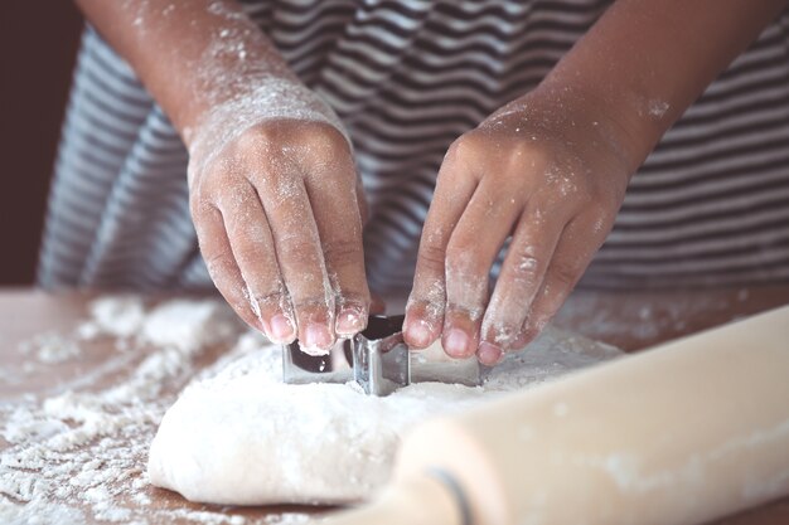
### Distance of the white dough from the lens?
approx. 56.2 centimetres

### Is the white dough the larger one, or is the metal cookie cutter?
the white dough

